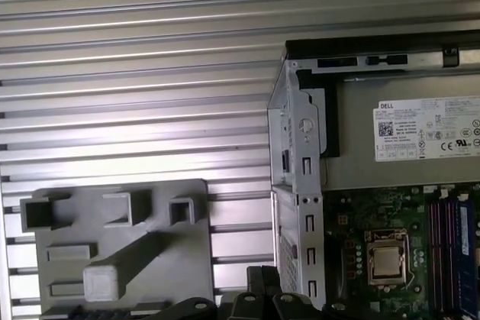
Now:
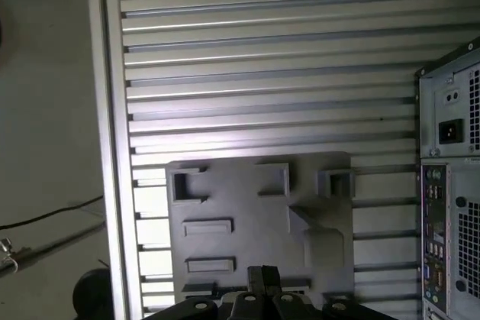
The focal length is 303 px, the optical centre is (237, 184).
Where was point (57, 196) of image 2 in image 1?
hidden
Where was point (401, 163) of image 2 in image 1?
[258, 189]
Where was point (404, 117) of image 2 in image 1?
[259, 145]
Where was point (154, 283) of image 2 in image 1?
[24, 306]
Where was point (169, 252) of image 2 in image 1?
[36, 276]
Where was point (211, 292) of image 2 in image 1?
[69, 316]
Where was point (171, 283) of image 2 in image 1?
[39, 306]
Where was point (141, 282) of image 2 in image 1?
[12, 305]
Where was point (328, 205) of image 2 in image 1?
[186, 231]
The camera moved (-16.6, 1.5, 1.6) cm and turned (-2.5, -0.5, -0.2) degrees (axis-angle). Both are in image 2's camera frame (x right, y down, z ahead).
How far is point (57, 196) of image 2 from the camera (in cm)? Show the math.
Match in image 1: hidden, so can't triangulate
Estimated depth ~ 117.5 cm
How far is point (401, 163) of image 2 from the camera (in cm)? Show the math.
Match in image 1: (258, 189)
Lens distortion: small
Corrected for the turn = (258, 189) rotated by (2.5, 0.5, 0.2) degrees = (261, 176)
Shift in x = 261 - 401 = -140 px
Pixels from centre = 261 - 237 = 24 px
Depth = (focal length * move right - pixels from centre * move ahead) / shift = (303 * (-16.6) - 24 * 1.6) / (-140) = (-5029.8 - 38.4) / (-140) = -5068.2 / (-140) = 36.2 cm
